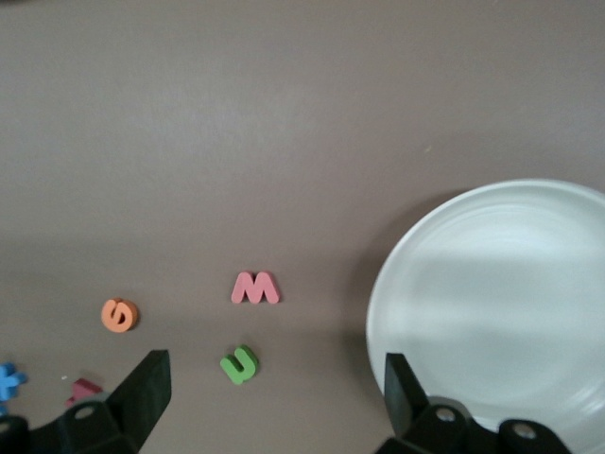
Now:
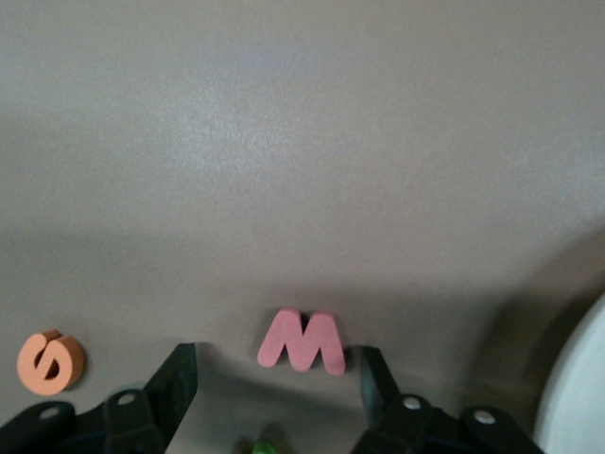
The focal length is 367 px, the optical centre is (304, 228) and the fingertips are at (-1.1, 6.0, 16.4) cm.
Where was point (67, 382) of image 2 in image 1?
[130, 324]
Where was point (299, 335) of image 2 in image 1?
[251, 285]
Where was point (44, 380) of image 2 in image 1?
[118, 324]
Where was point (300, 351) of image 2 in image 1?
[253, 293]
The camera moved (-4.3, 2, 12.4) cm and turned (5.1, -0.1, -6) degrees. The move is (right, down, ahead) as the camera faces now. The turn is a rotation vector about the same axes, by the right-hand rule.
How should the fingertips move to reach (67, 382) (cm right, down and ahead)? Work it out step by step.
Match in image 1: (130, 324)
Lens distortion: small
With the camera's turn undone = (130, 324) rotated by (-5.1, 0.1, 6) degrees = (115, 340)
Disparity in x = 115 - 67 = 48 px
Pixels from centre = 115 - 304 = -189 px
Depth = (focal length * move right - pixels from centre * move ahead) / disparity = (367 * (-4.3) - (-189) * 12.4) / 48 = (-1578.1 - (-2343.6)) / 48 = 765.5 / 48 = 15.9 cm
Right of the camera ≈ -10.5 cm
Down from the camera ≈ 6.7 cm
From the fingertips = (right, down, depth) - fingertips = (-10.5, 6.7, 15.9) - (-1.1, 6.0, 16.4) = (-9.4, 0.7, -0.5) cm
Would closing now pinch that exact spot? no
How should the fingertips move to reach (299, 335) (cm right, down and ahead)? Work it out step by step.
Match in image 1: (251, 285)
Lens distortion: small
With the camera's turn undone = (251, 285) rotated by (-5.1, 0.1, 6) degrees = (243, 313)
Disparity in x = 243 - 299 = -56 px
Pixels from centre = 243 - 304 = -61 px
Depth = (focal length * move right - pixels from centre * move ahead) / disparity = (367 * (-4.3) - (-61) * 12.4) / (-56) = (-1578.1 - (-756.4)) / (-56) = -821.7 / (-56) = 14.7 cm
Right of the camera = (x - centre x) * depth / focal length = (299 - 304) * 14.7 / 367 = -0.2 cm
Down from the camera = (y - centre y) * depth / focal length = (335 - 228) * 14.7 / 367 = 4.3 cm
From the fingertips = (right, down, depth) - fingertips = (-0.2, 4.3, 14.7) - (-1.1, 6.0, 16.4) = (0.9, -1.7, -1.7) cm
Would closing now pinch that exact spot? no
